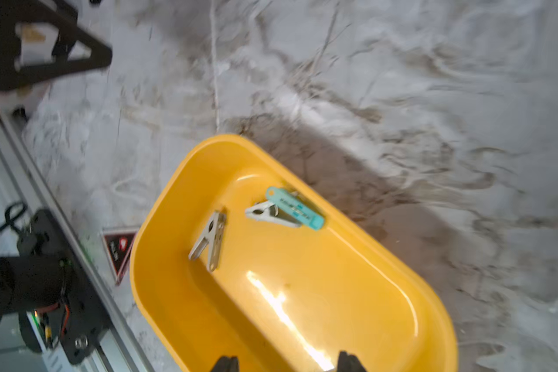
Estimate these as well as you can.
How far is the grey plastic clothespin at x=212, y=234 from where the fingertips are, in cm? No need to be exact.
22
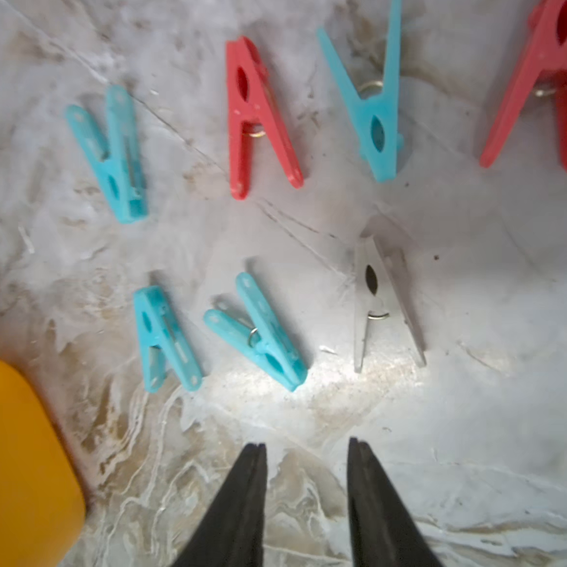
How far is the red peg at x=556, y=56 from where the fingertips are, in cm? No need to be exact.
13
